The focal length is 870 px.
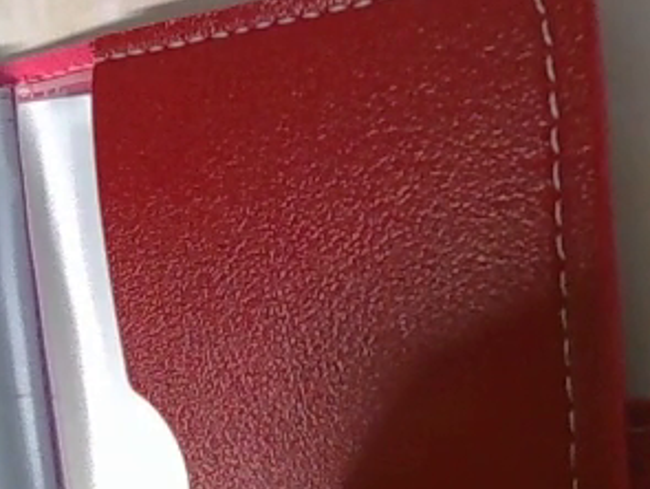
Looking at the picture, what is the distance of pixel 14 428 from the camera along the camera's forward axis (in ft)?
0.36

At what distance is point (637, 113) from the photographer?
2.94 inches

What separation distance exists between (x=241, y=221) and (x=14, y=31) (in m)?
0.05

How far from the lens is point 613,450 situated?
7.4 centimetres

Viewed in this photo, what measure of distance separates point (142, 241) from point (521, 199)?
0.04 meters

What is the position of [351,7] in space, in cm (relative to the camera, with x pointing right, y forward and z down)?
(0.3, 8.2, -2.2)

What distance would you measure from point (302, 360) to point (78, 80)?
4.3 centimetres

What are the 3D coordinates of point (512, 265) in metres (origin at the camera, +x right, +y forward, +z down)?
(0.017, 0.076, 0.002)

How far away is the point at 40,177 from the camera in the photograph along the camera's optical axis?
0.352ft

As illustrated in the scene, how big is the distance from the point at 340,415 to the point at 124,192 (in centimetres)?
3.5

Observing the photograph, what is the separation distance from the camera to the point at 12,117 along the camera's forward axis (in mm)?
109

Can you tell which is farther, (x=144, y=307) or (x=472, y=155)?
(x=144, y=307)

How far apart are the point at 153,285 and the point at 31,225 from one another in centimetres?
2.1

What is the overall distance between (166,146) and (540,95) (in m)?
0.04

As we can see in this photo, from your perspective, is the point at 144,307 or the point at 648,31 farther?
the point at 144,307

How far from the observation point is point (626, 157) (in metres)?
0.08

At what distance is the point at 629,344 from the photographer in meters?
0.08

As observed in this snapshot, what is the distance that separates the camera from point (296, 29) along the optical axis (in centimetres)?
8.5

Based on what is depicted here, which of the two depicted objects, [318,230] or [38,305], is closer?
[318,230]

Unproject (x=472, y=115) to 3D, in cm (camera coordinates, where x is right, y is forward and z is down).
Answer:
(1.3, 7.6, -1.1)

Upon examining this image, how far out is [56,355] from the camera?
4.33 inches
